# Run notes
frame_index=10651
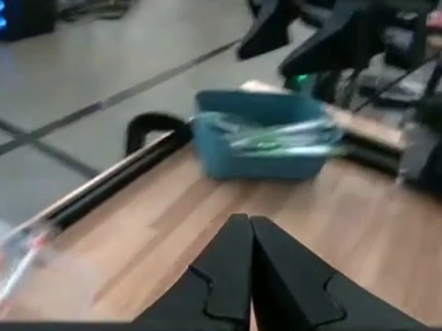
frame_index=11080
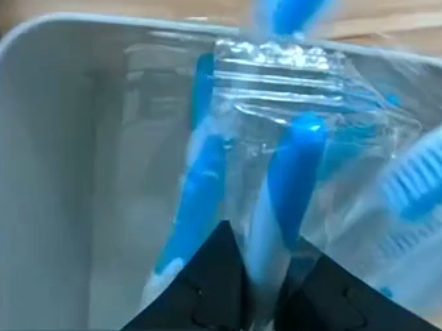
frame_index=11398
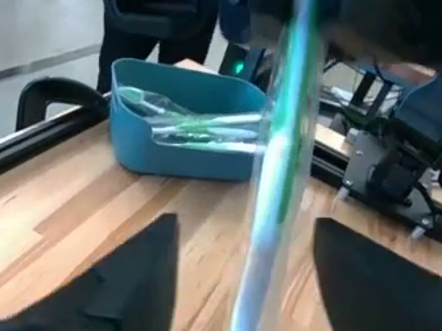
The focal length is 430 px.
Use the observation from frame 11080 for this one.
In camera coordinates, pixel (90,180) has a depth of 20 centimetres.
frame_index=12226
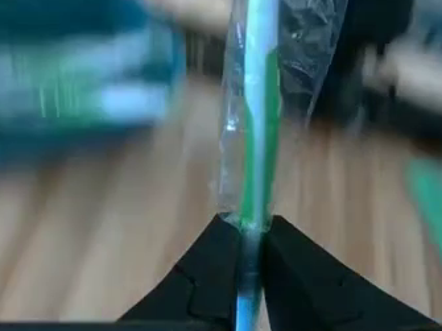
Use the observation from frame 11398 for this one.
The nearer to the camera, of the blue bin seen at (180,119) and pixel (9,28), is the blue bin seen at (180,119).
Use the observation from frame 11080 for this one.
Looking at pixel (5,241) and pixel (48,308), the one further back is pixel (48,308).
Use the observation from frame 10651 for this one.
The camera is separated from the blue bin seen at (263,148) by 61 centimetres.
